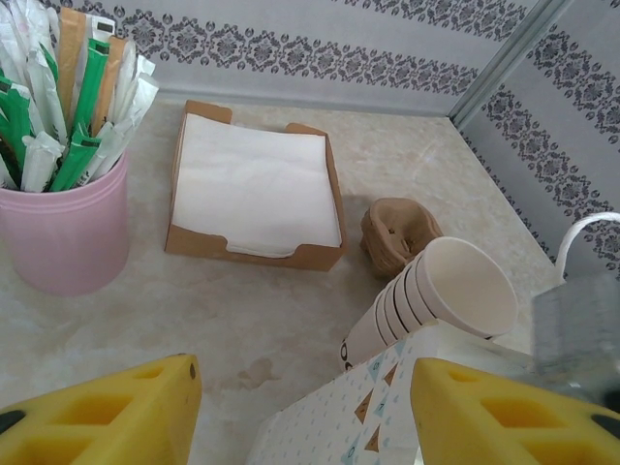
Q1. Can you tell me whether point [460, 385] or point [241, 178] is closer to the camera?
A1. Point [460, 385] is nearer the lens.

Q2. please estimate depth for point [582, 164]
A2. Around 0.692 m.

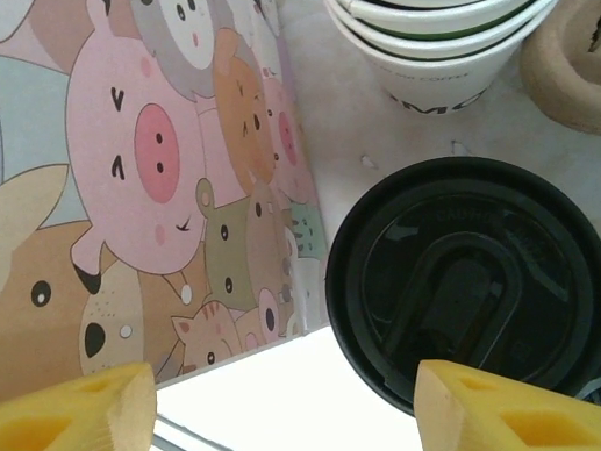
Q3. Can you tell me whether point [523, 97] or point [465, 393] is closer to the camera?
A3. Point [465, 393] is nearer the lens.

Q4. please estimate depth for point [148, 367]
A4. Around 0.089 m.

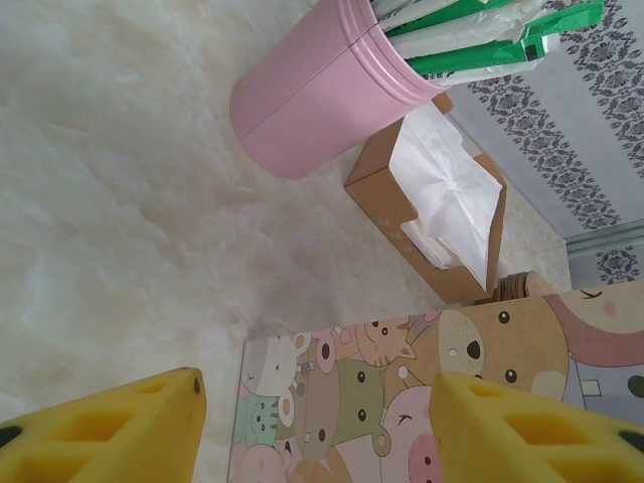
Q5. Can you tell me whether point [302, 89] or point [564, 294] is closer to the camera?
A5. Point [564, 294] is nearer the lens.

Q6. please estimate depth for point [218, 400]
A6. Around 0.270 m.

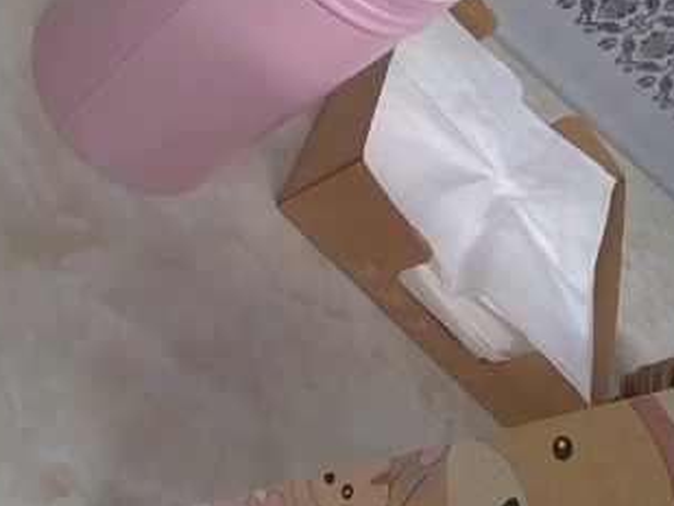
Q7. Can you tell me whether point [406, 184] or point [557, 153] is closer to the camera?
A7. Point [406, 184] is nearer the lens.

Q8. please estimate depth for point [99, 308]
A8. Around 0.340 m.

